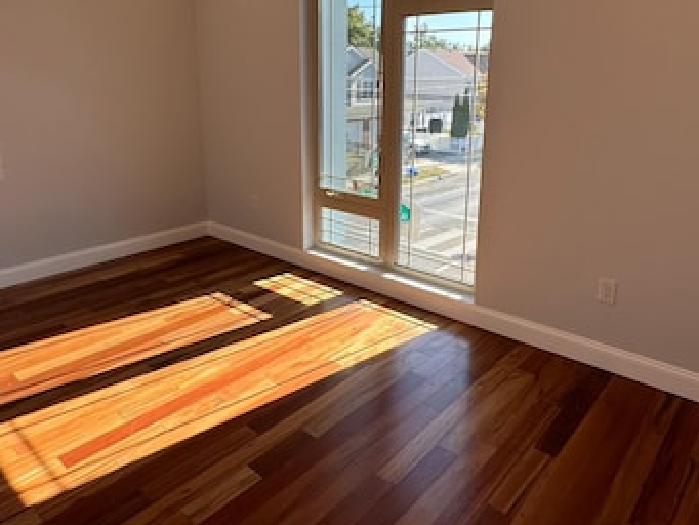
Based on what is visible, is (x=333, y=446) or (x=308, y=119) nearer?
(x=333, y=446)

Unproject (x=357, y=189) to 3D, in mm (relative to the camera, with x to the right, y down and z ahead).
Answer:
(53, -516, 3531)

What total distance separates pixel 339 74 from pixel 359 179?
0.71 meters

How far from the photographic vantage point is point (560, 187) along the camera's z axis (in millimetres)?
2479

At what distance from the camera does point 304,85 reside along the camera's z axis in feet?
11.3

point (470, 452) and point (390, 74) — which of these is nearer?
point (470, 452)

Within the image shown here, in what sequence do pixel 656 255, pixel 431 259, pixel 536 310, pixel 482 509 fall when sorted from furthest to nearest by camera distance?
1. pixel 431 259
2. pixel 536 310
3. pixel 656 255
4. pixel 482 509

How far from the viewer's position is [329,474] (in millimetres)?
1937

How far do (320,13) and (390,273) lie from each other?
70.6 inches

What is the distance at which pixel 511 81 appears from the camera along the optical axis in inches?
97.7

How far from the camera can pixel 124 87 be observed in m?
3.69

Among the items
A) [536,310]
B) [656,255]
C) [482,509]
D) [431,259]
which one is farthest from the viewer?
[431,259]

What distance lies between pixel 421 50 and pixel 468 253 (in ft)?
3.96

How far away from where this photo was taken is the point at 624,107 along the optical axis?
2.20 meters

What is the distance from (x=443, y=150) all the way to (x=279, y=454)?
5.98 feet

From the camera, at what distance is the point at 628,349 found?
2487 mm

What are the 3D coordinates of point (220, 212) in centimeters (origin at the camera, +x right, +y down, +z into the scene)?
(-112, -46, 446)

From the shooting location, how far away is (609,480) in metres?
1.92

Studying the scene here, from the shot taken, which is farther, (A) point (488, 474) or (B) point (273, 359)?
(B) point (273, 359)

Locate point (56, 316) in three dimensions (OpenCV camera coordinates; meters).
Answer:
(-1.71, 0.30, 3.08)

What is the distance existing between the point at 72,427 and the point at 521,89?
2.47m

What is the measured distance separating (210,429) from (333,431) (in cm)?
49

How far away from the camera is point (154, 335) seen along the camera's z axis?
2883mm
